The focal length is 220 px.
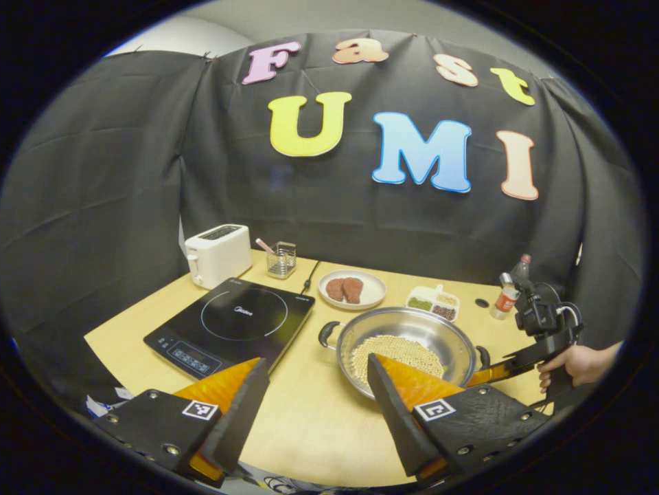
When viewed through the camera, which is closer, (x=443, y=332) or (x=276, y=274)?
(x=443, y=332)

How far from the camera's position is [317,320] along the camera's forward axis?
54.4 cm

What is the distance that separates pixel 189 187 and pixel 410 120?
1136mm

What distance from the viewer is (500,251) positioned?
718mm

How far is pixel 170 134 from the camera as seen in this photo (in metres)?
0.78

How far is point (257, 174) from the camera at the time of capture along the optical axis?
2.900 ft

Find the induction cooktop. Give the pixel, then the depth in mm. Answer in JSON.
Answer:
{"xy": [233, 324], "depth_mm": 439}

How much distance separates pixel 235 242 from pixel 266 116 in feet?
2.14

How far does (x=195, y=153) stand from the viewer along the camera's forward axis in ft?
3.01

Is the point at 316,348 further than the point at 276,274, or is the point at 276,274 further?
the point at 276,274

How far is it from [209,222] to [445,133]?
46.64 inches

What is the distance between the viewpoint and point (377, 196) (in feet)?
2.63

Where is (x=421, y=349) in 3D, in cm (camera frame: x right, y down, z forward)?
(21.5, 26.2, 42.2)

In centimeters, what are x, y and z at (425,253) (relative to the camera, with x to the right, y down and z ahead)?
(38.3, 2.4, 81.3)

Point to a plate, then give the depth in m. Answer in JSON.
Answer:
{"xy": [374, 291], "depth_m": 0.684}

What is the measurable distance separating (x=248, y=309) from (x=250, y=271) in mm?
314

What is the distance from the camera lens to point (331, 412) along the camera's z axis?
0.920ft

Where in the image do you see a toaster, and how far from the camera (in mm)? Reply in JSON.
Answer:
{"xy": [217, 254], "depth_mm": 605}

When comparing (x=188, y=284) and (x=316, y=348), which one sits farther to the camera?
(x=188, y=284)

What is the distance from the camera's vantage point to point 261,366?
0.13 metres
